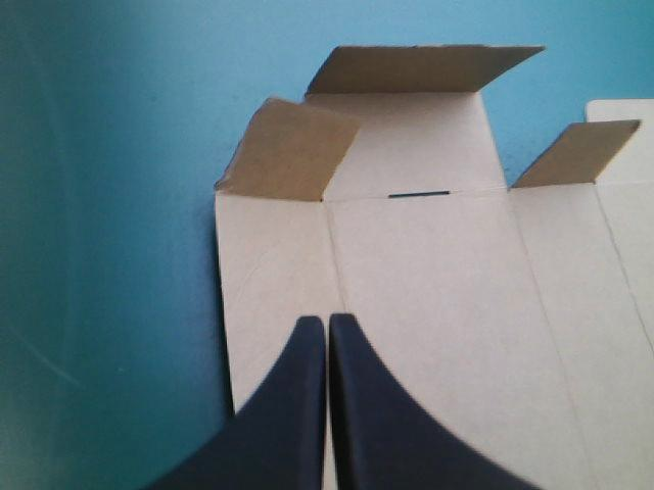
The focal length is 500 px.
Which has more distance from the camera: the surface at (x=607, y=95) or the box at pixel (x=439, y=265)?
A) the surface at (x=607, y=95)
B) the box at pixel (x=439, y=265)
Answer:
A
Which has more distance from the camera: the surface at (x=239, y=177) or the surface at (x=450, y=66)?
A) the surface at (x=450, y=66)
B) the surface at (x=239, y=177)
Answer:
A
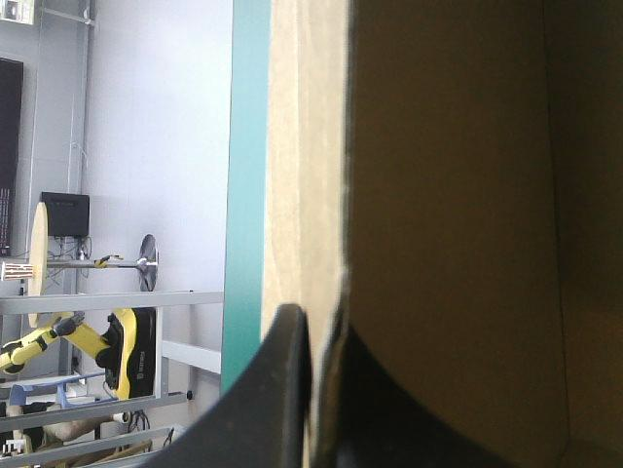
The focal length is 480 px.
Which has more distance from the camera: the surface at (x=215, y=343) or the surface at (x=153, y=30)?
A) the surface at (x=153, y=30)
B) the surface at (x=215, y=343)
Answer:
A
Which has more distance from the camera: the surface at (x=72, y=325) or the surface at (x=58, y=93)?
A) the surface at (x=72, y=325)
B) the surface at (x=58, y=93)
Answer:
B
